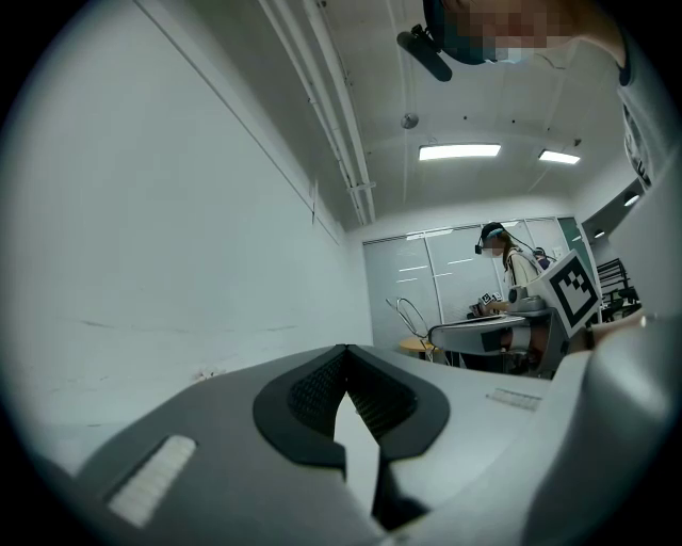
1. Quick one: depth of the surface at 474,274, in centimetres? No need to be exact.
208 centimetres
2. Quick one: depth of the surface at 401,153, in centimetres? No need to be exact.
218 centimetres
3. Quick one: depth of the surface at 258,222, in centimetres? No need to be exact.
80 centimetres
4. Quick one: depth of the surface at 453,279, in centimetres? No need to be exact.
217 centimetres
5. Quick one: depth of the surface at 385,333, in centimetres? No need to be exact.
225 centimetres
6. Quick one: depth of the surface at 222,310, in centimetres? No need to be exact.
53 centimetres
